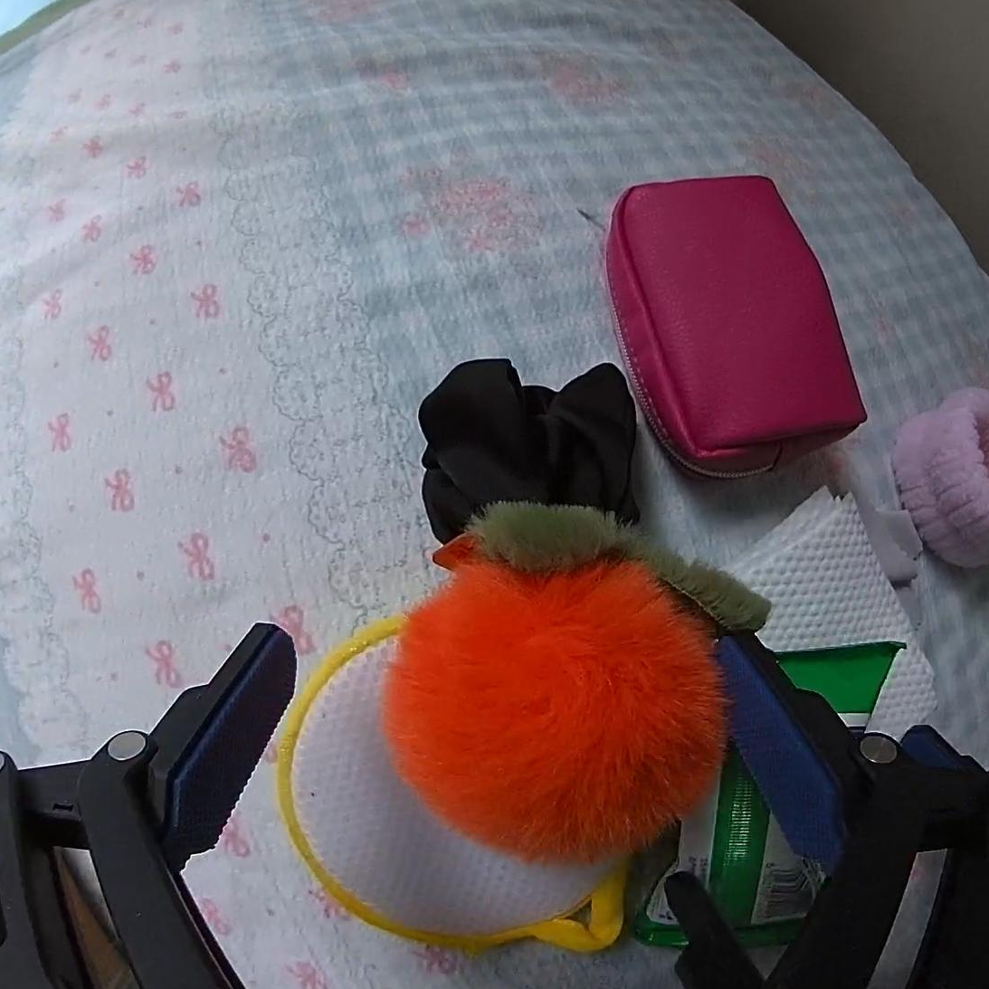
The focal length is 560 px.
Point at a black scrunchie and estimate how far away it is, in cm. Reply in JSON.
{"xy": [502, 439], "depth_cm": 13.4}
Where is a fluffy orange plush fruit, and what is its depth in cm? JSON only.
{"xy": [552, 708], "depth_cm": 8.7}
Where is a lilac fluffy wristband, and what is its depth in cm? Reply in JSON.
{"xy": [959, 460], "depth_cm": 15.8}
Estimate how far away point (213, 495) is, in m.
0.165
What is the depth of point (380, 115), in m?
0.210
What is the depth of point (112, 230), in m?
0.180
